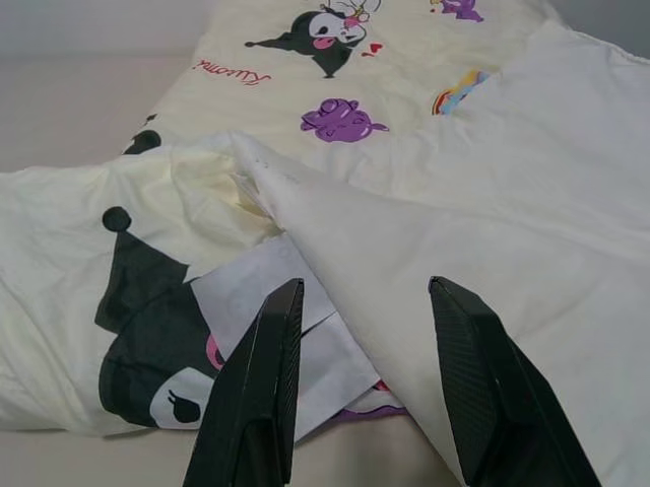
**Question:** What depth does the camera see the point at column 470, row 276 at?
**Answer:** It's 276 mm away.

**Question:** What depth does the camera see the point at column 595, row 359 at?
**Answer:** It's 252 mm away.

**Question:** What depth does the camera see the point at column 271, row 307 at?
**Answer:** It's 91 mm away.

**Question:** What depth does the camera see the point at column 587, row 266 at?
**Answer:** It's 264 mm away.

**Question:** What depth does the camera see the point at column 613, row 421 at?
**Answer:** It's 229 mm away.

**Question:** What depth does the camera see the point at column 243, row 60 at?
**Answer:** It's 681 mm away.

